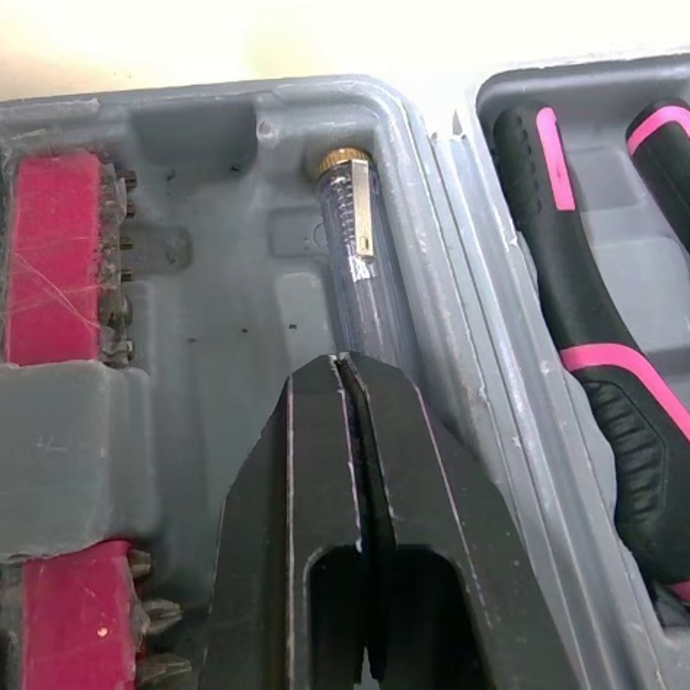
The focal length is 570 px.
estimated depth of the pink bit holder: 11 cm
